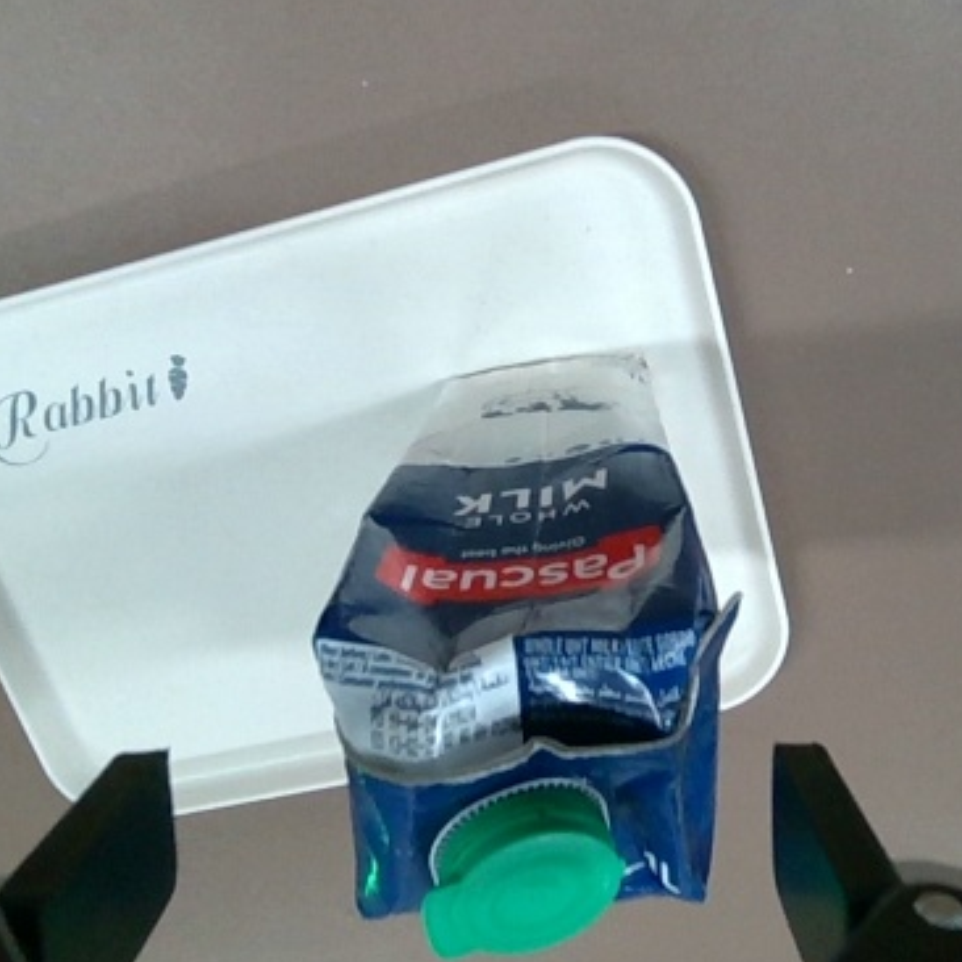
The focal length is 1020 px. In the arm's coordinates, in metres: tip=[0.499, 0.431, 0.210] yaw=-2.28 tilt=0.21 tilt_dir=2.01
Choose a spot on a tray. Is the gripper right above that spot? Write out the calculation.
Tray: pixel (219, 519)
Spot straight below the gripper: (473, 763)
Offset right in the picture ≈ -0.124 m
Offset up in the picture ≈ -0.051 m, ignoring height (the point only appears above the landing spot because of the viewpoint)
Picture right, in the arm's axes = (cos(yaw), sin(yaw)) = (cos(-2.28), sin(-2.28)) = (-0.651, -0.759)
Picture up, in the arm's axes = (-sin(yaw), cos(yaw)) = (0.759, -0.651)
Move = offset right × picture right + offset up × picture up = -0.124 × (-0.651, -0.759) + (-0.051) × (0.759, -0.651) = (0.042, 0.127) m
Target = tip + move = (0.499, 0.431) + (0.042, 0.127) = (0.541, 0.558) m
Length of the move = √(0.042² + 0.127²) = 0.134 m
Lined up (within 0.02 m)? 0.134 ≥ 0.02, so no
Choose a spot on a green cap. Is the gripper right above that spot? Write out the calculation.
Green cap: pixel (513, 884)
Spot straight below the gripper: (473, 763)
Offset right in the picture ≈ 0.006 m
Offset up in the picture ≈ -0.018 m
Picture right, in the arm's axes = (cos(yaw), sin(yaw)) = (cos(-2.28), sin(-2.28)) = (-0.651, -0.759)
Picture up, in the arm's axes = (-sin(yaw), cos(yaw)) = (0.759, -0.651)
Move = offset right × picture right + offset up × picture up = 0.006 × (-0.651, -0.759) + (-0.018) × (0.759, -0.651) = (-0.018, 0.007) m
Target = tip + move = (0.499, 0.431) + (-0.018, 0.007) = (0.481, 0.438) m
Length of the move = √((-0.018)² + 0.007²) = 0.019 m
Lined up (within 0.02 m)? 0.019 < 0.02, so yes
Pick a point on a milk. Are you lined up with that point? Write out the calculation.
Milk: pixel (519, 642)
Spot straight below the gripper: (473, 763)
Offset right in the picture ≈ 0.007 m
Offset up in the picture ≈ 0.021 m
Picture right, in the arm's axes = (cos(yaw), sin(yaw)) = (cos(-2.28), sin(-2.28)) = (-0.651, -0.759)
Picture up, in the arm's axes = (-sin(yaw), cos(yaw)) = (0.759, -0.651)
Move = offset right × picture right + offset up × picture up = 0.007 × (-0.651, -0.759) + 0.021 × (0.759, -0.651) = (0.011, -0.019) m
Target = tip + move = (0.499, 0.431) + (0.011, -0.019) = (0.510, 0.412) m
Length of the move = √(0.011² + (-0.019)²) = 0.022 m
Lined up (within 0.02 m)? 0.022 ≥ 0.02, so no
